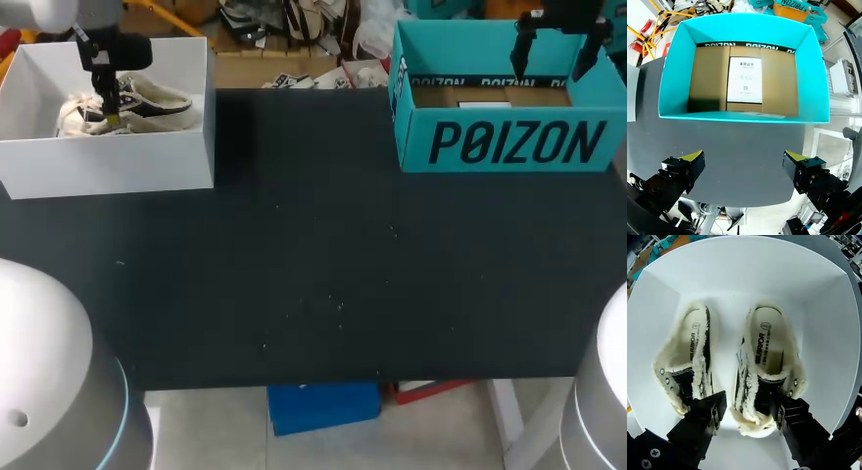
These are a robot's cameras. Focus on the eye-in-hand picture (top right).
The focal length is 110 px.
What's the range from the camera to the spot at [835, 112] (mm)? approximately 986 mm
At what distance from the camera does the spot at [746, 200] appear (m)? approximately 0.364 m
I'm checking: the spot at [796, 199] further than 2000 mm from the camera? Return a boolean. false
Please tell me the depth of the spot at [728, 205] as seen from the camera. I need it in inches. approximately 14.3 in
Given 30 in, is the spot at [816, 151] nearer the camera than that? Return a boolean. false
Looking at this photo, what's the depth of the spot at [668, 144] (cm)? approximately 35.0 cm
